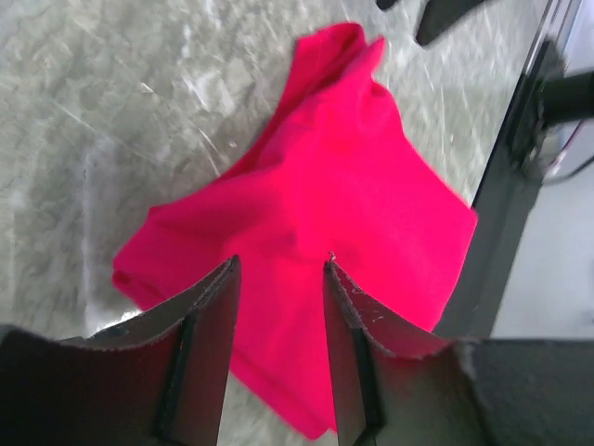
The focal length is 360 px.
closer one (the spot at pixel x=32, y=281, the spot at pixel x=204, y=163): the spot at pixel x=32, y=281
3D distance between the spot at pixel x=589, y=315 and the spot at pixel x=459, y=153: 19.8 inches
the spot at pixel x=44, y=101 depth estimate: 6.5 inches
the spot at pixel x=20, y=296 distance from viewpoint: 6.4 inches
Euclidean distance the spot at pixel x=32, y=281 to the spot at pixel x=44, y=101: 3.2 inches
